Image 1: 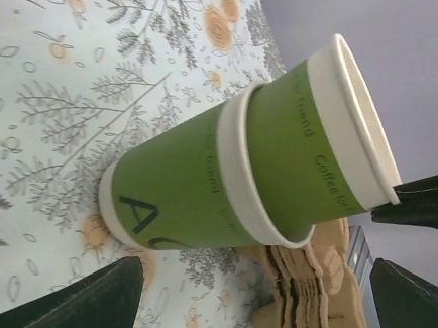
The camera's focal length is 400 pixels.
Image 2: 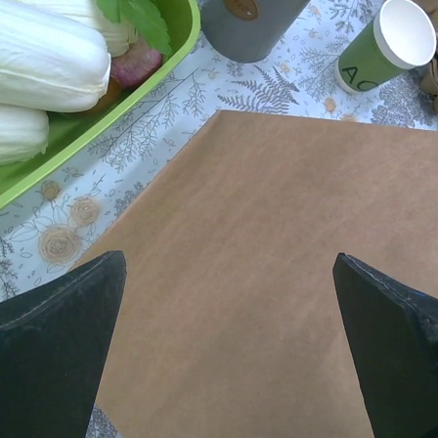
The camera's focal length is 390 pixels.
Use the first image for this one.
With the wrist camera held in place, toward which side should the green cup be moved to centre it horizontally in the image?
left
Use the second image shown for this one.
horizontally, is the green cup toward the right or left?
right
